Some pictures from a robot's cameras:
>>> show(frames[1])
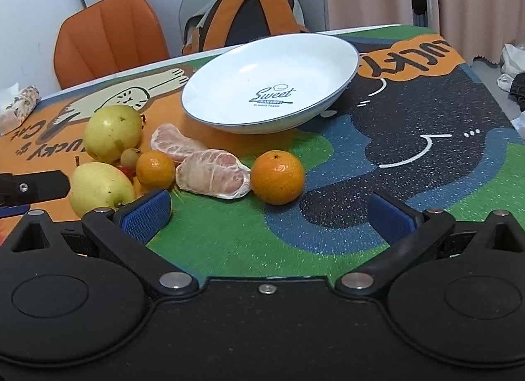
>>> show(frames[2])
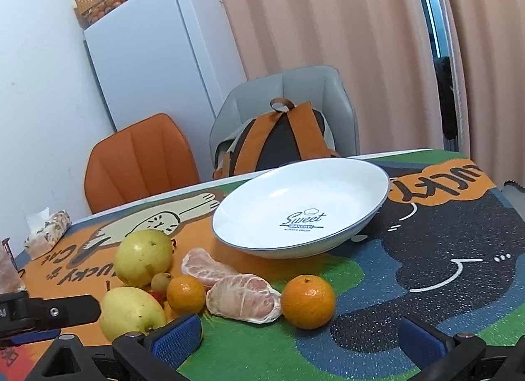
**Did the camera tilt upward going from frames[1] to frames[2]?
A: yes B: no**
A

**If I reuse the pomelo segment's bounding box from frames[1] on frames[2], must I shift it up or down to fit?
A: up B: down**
B

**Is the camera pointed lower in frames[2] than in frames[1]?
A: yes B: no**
B

